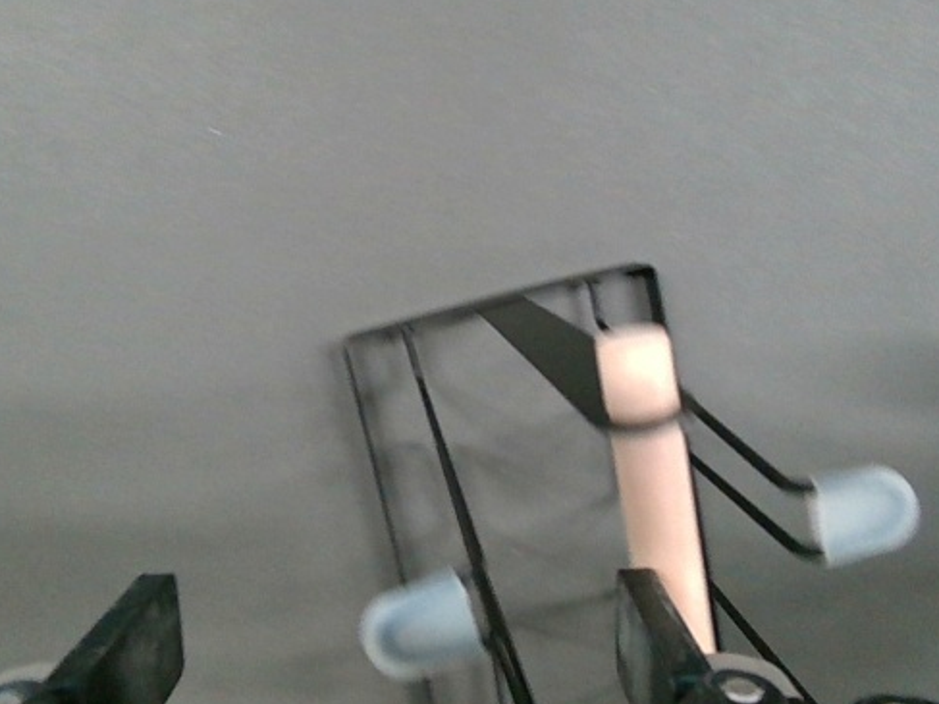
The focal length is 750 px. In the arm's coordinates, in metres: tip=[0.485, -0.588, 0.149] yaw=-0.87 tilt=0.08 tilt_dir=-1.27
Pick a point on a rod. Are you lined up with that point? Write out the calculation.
Rod: pixel (656, 467)
Going straight down, the gripper lands at: (396, 442)
Error right in the picture ~ 0.051 m
Error up in the picture ~ 0.037 m, after correcting for the viewing angle (in raw pixels, the point is below the landing spot)
Picture right, in the arm's axes = (cos(yaw), sin(yaw)) = (cos(-0.87), sin(-0.87)) = (0.645, -0.764)
Picture up, in the arm's axes = (-sin(yaw), cos(yaw)) = (0.764, 0.645)
Move = error right * picture right + error up * picture up = 0.051 * (0.645, -0.764) + 0.037 * (0.764, 0.645) = (0.061, -0.015) m
Goal = tip + move = (0.485, -0.588) + (0.061, -0.015) = (0.546, -0.603) m
Distance to move = sqrt(0.061**2 + (-0.015)**2) = 0.063 m
Lined up (within 0.02 m)? 0.063 >= 0.02, so no
